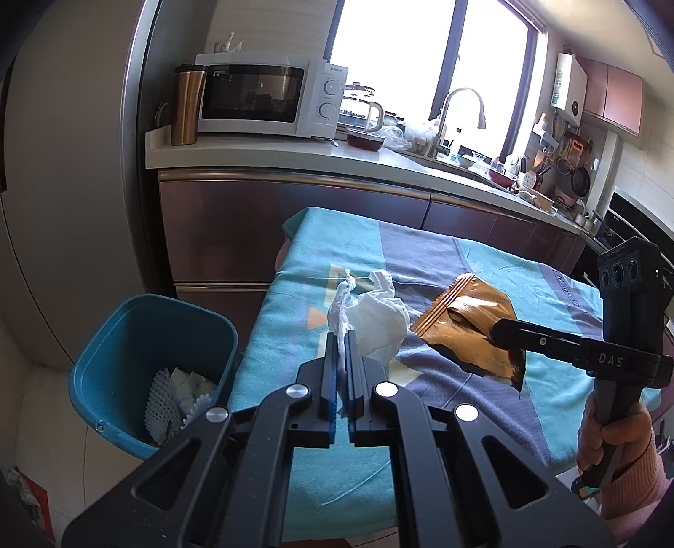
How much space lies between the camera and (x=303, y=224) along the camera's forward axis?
0.41 metres

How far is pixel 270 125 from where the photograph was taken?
24.41 inches

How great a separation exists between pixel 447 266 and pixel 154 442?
1.791 ft

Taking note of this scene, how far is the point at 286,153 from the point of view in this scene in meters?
0.52

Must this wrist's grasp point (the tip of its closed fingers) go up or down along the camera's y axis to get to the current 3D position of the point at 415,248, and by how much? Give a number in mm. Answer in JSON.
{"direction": "up", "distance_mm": 78}

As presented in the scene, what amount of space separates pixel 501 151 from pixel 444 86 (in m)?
0.71

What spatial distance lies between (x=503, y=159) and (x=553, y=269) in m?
1.40

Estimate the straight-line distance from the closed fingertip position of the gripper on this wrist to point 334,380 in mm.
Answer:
43

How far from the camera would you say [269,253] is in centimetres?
66.7

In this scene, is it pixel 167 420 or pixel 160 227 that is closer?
pixel 167 420

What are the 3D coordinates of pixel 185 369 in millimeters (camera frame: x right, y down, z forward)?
(-241, 150, 338)

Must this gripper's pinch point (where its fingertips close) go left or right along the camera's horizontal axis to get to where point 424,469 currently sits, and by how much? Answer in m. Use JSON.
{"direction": "right", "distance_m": 0.021}

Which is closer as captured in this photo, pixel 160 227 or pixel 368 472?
pixel 368 472

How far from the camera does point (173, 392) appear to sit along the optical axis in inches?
12.09

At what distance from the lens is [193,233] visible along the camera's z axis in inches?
22.32

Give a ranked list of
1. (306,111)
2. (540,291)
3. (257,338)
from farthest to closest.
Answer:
(306,111)
(540,291)
(257,338)

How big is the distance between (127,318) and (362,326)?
0.33 meters

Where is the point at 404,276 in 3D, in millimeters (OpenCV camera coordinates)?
(87, 4, 339)

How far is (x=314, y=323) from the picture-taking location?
0.25m

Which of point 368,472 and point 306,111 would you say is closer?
point 368,472

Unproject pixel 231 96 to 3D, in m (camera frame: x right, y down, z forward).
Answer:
(-0.298, -0.491, 0.551)

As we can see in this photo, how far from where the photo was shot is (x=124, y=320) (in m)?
0.26

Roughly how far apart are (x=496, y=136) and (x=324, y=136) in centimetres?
141.1

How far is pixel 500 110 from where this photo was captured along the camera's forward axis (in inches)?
48.97

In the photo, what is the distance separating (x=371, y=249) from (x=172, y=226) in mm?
488

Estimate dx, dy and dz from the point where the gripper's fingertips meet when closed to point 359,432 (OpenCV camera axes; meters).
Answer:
(0.006, 0.011, -0.065)

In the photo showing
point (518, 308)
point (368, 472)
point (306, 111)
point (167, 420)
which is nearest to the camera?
point (368, 472)
